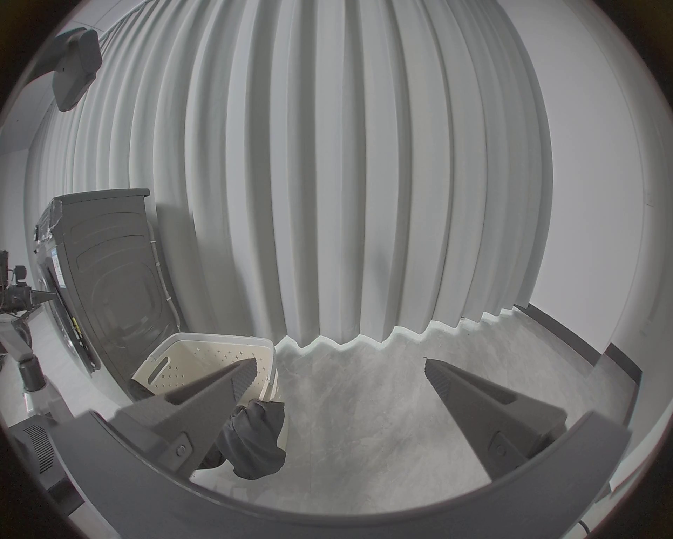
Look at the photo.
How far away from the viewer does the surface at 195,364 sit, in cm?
48.1
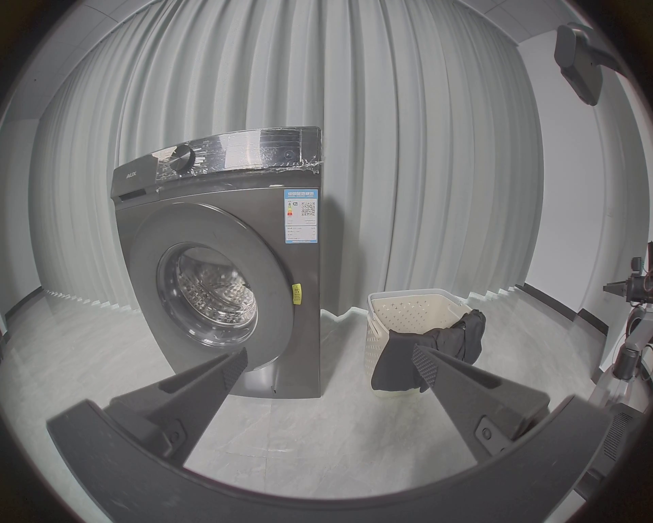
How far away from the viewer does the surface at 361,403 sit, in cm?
55.2
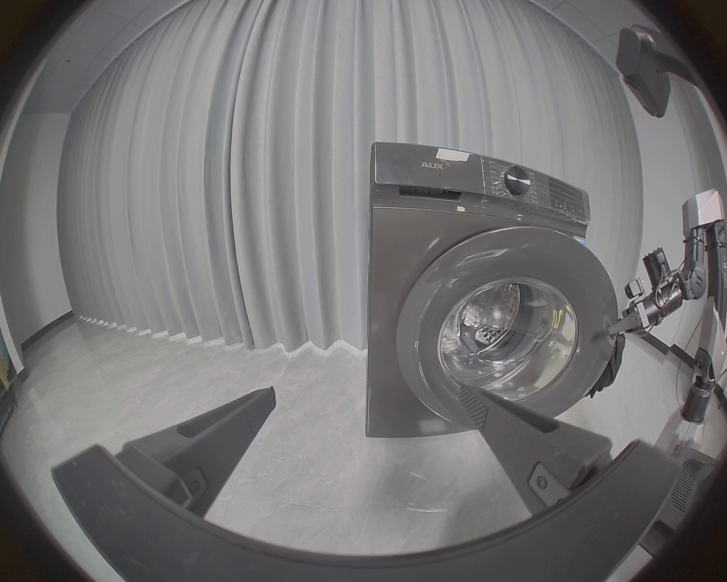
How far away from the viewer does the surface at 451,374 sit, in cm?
47.0
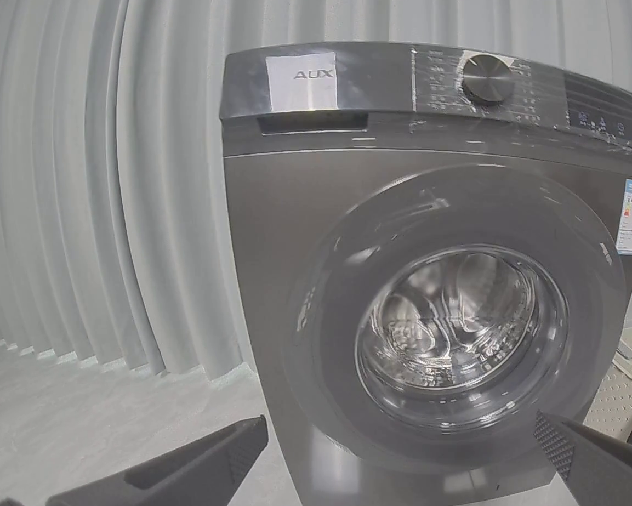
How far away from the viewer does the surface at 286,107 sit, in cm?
29.2
